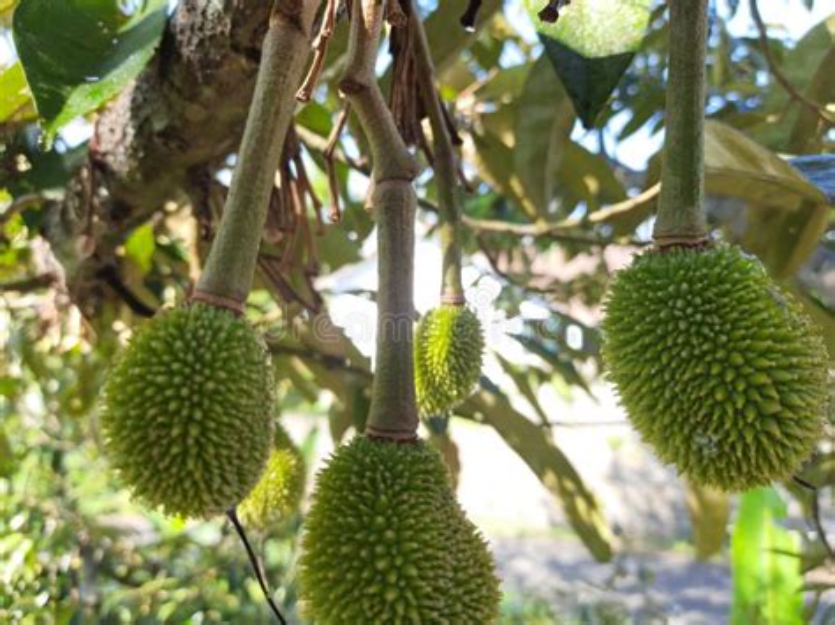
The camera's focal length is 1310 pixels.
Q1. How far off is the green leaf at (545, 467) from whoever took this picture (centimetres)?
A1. 80.7

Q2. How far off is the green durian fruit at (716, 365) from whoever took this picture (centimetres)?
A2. 42.4

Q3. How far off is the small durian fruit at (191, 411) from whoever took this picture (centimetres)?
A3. 42.3

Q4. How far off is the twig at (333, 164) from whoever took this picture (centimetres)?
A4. 53.4

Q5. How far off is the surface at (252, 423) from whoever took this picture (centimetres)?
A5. 43.0

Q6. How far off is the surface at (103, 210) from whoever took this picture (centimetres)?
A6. 65.8

